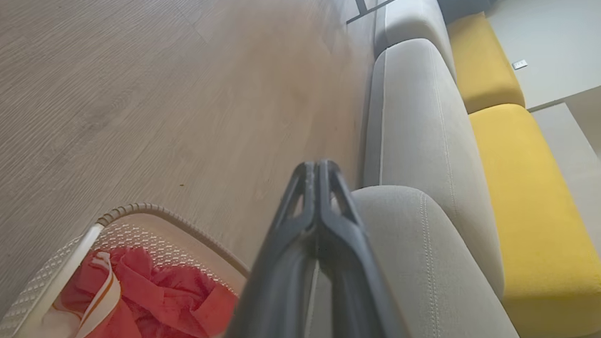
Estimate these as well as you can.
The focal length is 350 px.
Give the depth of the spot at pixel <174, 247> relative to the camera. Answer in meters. 0.485
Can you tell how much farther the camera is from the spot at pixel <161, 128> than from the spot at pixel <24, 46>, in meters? 0.157
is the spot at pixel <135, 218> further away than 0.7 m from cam no
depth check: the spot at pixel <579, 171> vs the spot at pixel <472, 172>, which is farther spot at pixel <579, 171>
